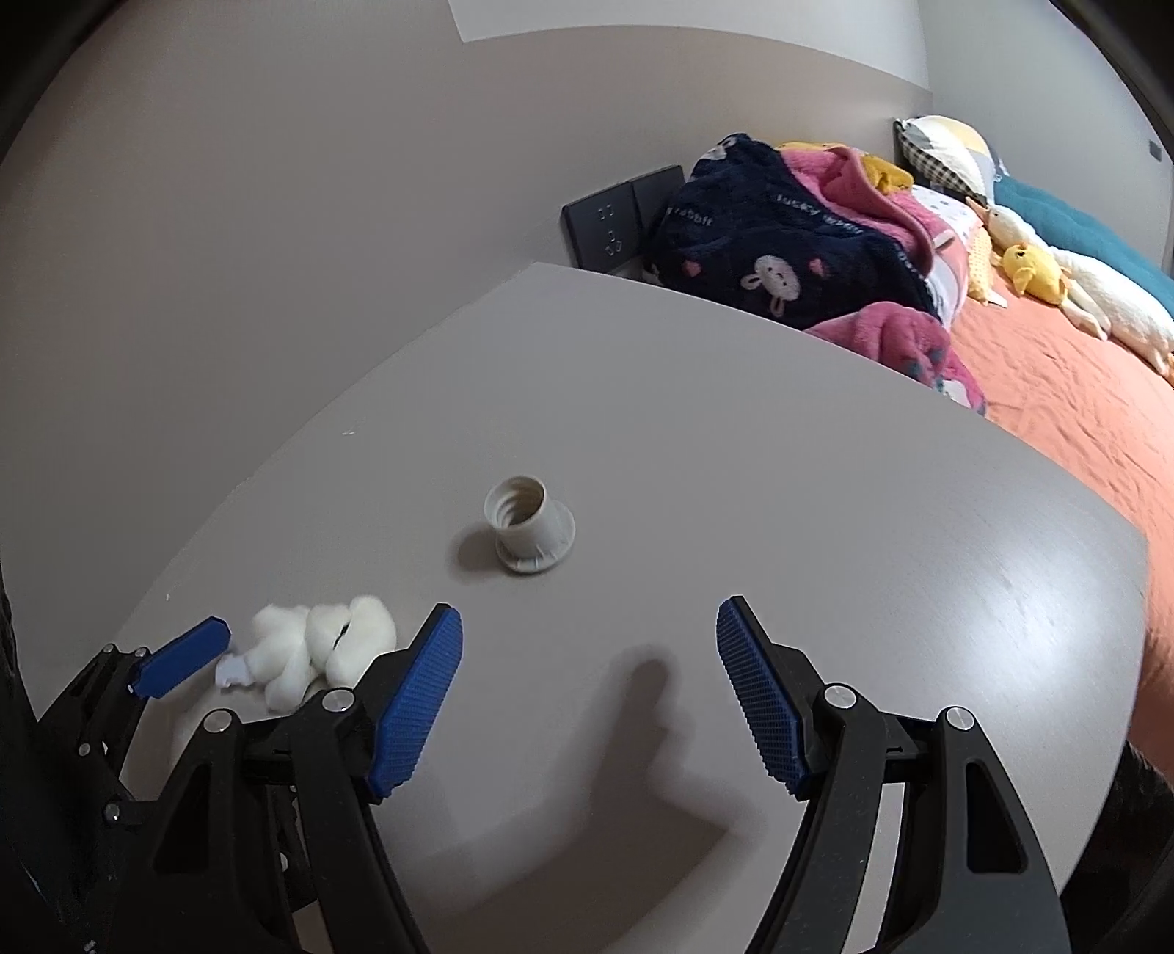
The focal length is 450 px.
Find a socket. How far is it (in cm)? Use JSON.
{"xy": [527, 533], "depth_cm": 15.6}
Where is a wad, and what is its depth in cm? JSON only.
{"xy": [322, 646], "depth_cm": 14.2}
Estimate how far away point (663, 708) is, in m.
0.128
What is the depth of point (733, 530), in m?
0.162
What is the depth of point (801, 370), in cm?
20.6
